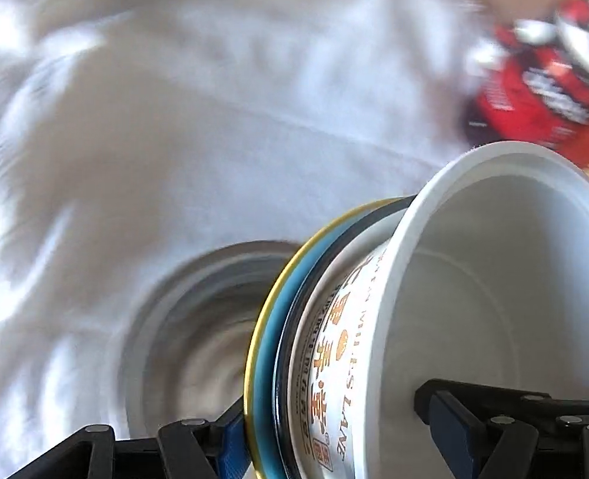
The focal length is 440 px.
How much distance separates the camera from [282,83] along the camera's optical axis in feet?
1.141

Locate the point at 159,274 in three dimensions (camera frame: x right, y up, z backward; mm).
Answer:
(-87, -21, -274)

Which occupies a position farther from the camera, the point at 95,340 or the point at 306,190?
the point at 306,190

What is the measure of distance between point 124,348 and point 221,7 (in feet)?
0.886

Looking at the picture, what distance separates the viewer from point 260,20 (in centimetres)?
33.8

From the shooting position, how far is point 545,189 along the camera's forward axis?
0.129 metres

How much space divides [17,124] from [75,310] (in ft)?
0.413

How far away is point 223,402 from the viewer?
0.820ft

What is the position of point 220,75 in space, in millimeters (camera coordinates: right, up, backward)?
(-60, 129, -325)

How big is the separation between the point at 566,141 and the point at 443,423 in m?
0.346

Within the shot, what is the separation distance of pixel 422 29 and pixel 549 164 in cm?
31.3

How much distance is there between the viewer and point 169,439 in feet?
0.282

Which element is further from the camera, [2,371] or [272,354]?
[2,371]

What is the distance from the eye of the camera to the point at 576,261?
0.462 ft

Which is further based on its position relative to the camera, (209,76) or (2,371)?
(209,76)

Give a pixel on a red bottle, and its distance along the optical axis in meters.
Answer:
(571, 70), 0.291 meters

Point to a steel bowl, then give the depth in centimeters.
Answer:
(193, 342), 25.2 centimeters

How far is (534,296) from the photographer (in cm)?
15.7

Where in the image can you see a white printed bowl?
(516, 283)

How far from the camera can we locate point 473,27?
1.228ft
